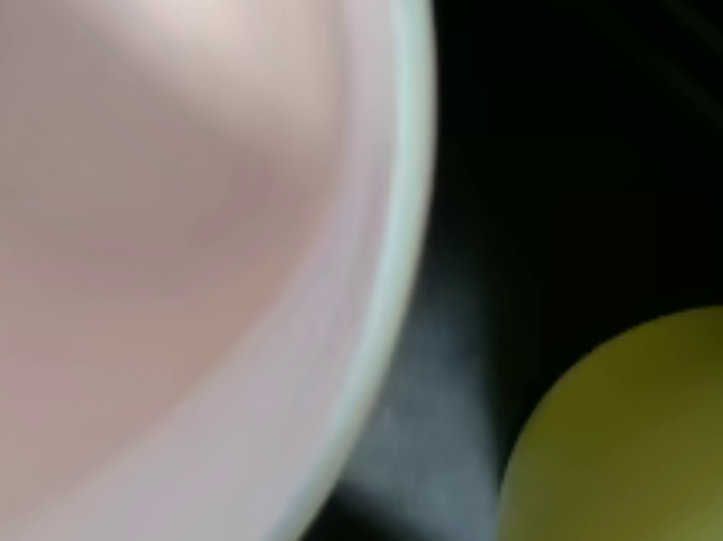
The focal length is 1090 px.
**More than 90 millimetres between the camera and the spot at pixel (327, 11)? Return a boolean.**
true

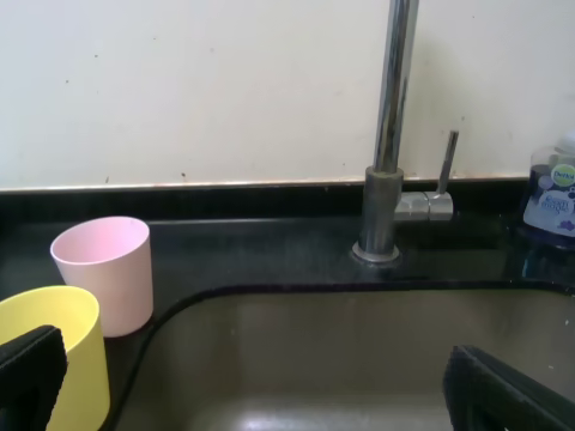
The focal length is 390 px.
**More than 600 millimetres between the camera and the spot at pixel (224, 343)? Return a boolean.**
false

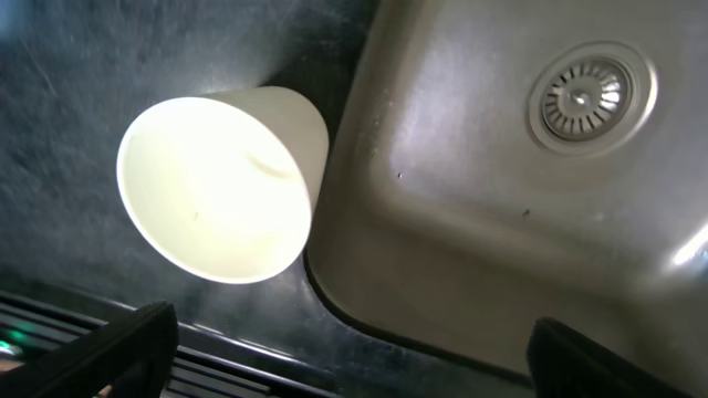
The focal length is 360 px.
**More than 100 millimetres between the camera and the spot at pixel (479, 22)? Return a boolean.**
true

